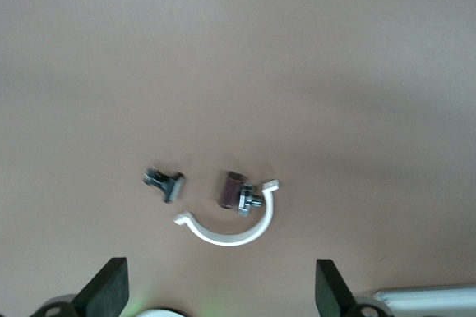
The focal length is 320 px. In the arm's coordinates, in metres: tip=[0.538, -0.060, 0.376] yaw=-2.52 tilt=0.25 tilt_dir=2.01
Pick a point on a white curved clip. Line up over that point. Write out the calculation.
White curved clip: at (243, 238)
Where the gripper would land: (246, 116)
Gap right in the picture ≈ -0.008 m
Gap up in the picture ≈ -0.227 m
Picture right, in the arm's axes = (cos(yaw), sin(yaw)) = (cos(-2.52), sin(-2.52)) = (-0.813, -0.582)
Picture up, in the arm's axes = (-sin(yaw), cos(yaw)) = (0.582, -0.813)
Move = gap right · picture right + gap up · picture up = -0.008 · (-0.813, -0.582) + (-0.227) · (0.582, -0.813) = (-0.126, 0.189) m
New position = tip + move = (0.538, -0.060) + (-0.126, 0.189) = (0.412, 0.129) m
Distance to move = √((-0.126)² + 0.189²) = 0.227 m
Lined up already (within 0.02 m)? 0.227 ≥ 0.02, so no
